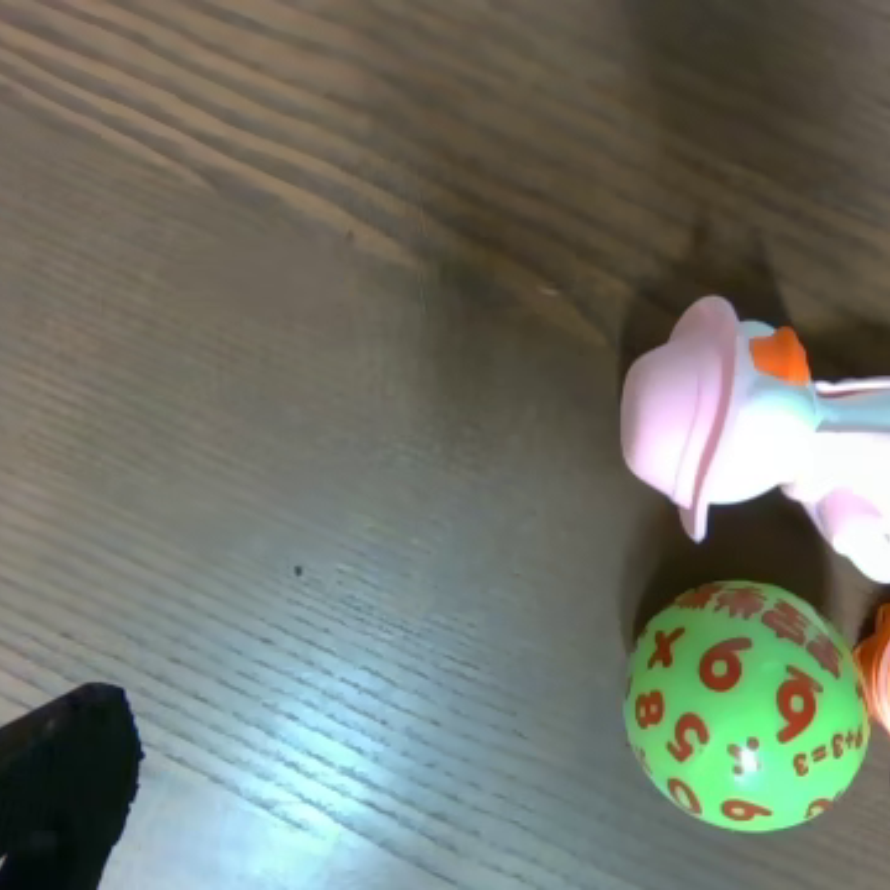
If crop_x is updated from the white-and-pink toy's center x to the pink hat's center x, does the crop move toward the right or left?
left
Numbering the items starting from the image's left edge, which gets number 1, the pink hat or the white-and-pink toy?
the pink hat
